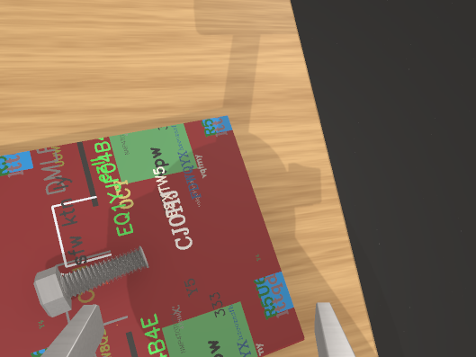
Question: Is pixel (27, 272) beyond where the jaws end up after a 15 centimetres advance along their pointing direction? Write 1 for yes and 0 for no.
Answer: 0

Question: Report the depth value at the book. Measure in centimeters.
Answer: 20.3 centimetres

Question: Ignoring left-right and up-down, how far ahead of the fingers along the tool axis is the bolt? Measure in centimeters.
Answer: 5.2 centimetres

